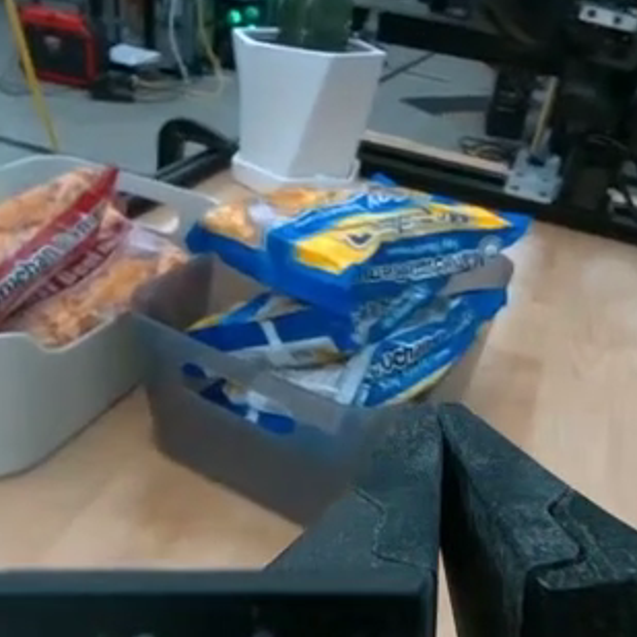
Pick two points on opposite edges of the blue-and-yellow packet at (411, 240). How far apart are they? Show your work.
Actual size ≈ 15.7 cm
Opposite edges: (223, 259), (524, 230)
Size in pixels = √((524 − 223)² + (259 − 230)²) = 302 px
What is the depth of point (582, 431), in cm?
39.9
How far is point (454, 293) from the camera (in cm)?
35.7
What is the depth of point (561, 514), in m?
0.070
